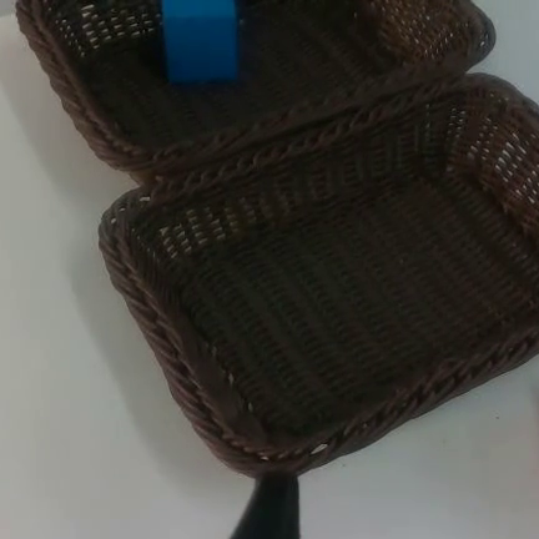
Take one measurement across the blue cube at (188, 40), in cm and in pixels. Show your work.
Physical span ≈ 4.9 cm
Edge pixels: (164, 42), (235, 39)
Apparent span = √((235 − 164)² + (42 − 39)²) = 71 px
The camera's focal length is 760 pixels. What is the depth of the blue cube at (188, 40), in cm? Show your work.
Distance = focal length × physical span / apparent span = 760 × 4.9 / 71 = 52.5 cm
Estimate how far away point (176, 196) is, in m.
0.450
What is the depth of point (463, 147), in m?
0.529
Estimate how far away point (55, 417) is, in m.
0.435
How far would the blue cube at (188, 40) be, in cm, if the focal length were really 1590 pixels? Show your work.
Distance = focal length × physical span / apparent span = 1590 × 4.9 / 71 = 109.7 cm
